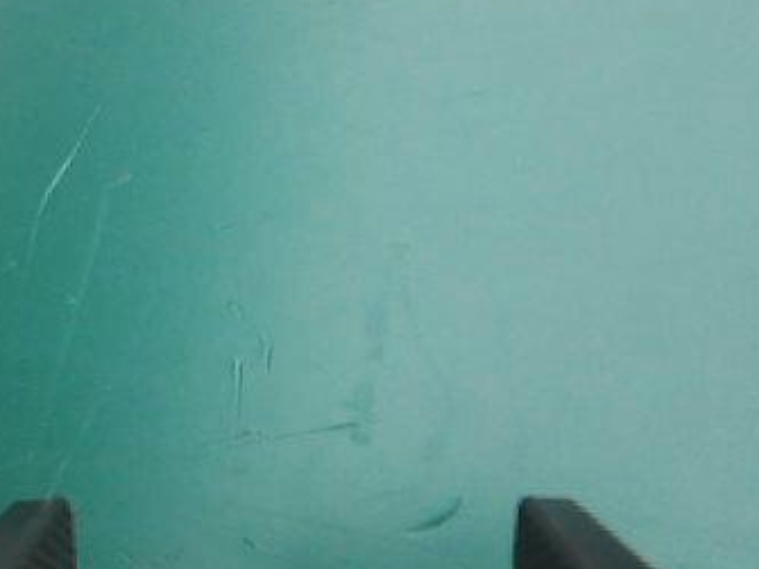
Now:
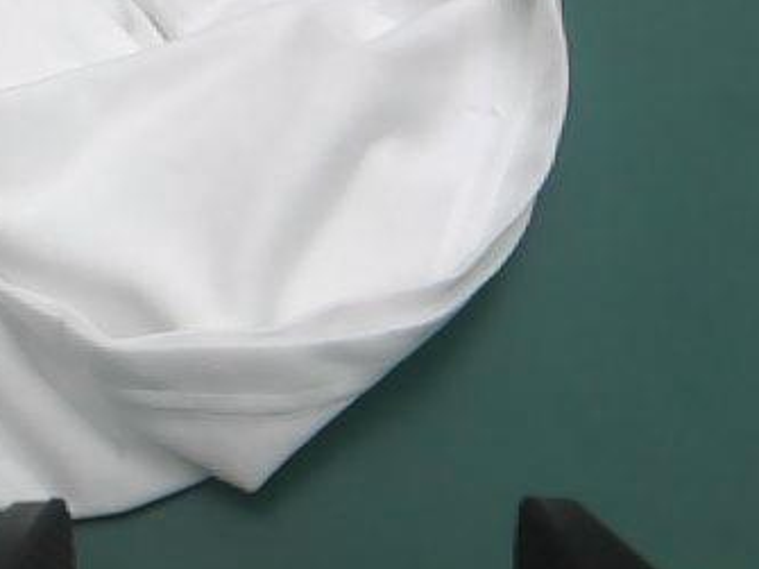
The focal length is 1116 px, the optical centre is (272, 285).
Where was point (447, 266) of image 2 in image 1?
out of view
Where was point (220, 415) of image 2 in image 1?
out of view
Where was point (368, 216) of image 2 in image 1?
out of view
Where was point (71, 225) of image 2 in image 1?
out of view
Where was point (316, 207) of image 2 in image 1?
out of view
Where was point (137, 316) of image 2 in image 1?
out of view
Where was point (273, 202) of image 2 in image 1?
out of view
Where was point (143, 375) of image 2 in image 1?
out of view
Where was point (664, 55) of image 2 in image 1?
out of view
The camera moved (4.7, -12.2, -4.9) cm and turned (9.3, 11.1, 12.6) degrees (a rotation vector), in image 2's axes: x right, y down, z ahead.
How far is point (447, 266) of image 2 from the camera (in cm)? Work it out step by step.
Same point in image 1: out of view, so can't triangulate
Estimated depth ≈ 30.6 cm
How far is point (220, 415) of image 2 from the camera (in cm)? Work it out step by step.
Same point in image 1: out of view, so can't triangulate
Estimated depth ≈ 28.7 cm
